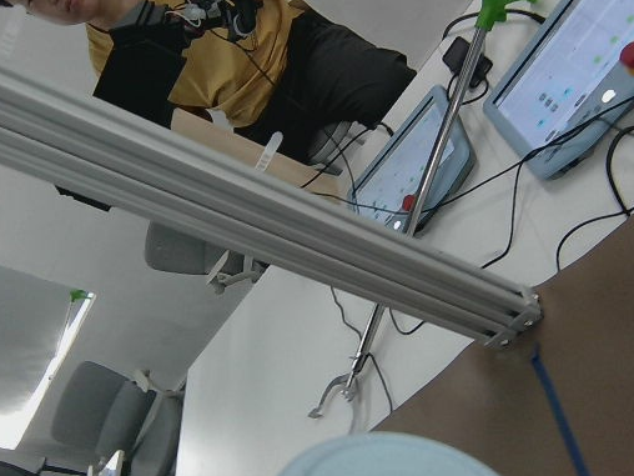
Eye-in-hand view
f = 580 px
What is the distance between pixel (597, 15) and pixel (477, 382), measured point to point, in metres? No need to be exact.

It's about 0.49 metres.

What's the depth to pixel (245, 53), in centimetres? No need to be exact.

147 centimetres from the camera.

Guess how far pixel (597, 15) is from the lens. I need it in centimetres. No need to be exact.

Estimated at 73 centimetres.

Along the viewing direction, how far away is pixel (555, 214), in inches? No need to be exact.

Approximately 28 inches.

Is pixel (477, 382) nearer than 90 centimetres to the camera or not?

Yep.

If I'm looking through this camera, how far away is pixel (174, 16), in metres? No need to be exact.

The camera is 0.98 metres from pixel (174, 16).

